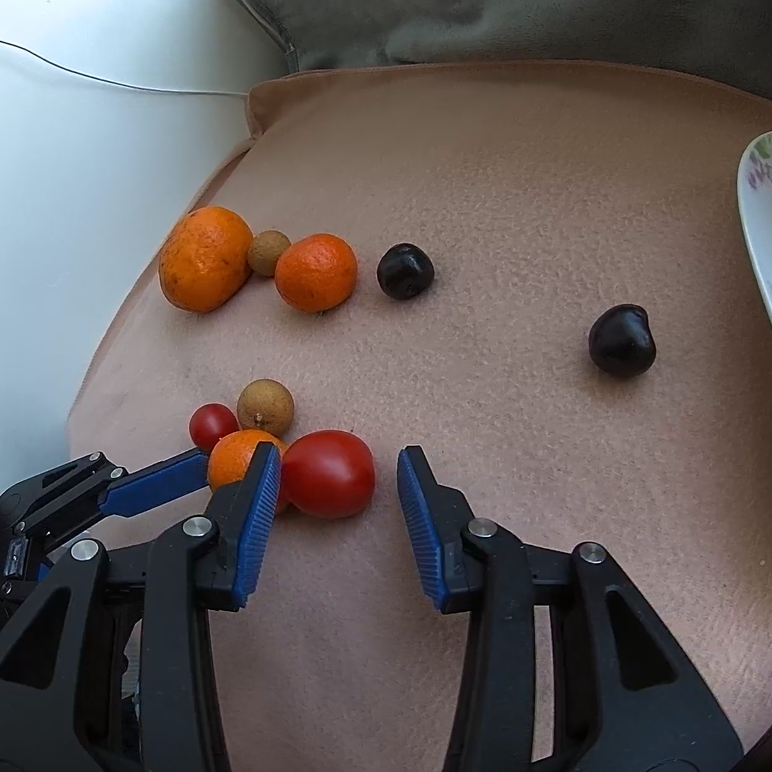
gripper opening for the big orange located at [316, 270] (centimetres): 4.1
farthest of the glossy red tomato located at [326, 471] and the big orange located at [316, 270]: big orange
